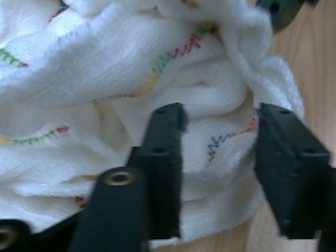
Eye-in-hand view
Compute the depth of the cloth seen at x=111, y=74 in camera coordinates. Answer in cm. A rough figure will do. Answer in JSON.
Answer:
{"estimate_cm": 11}
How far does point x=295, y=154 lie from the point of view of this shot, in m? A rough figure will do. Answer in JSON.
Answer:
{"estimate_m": 0.07}
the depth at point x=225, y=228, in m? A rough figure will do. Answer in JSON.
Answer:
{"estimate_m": 0.12}
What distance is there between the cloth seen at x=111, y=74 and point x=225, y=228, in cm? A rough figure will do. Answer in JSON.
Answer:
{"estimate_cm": 7}
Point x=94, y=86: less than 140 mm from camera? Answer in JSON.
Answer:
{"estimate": true}
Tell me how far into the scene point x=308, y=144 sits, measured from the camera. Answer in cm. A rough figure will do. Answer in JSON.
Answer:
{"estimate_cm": 8}
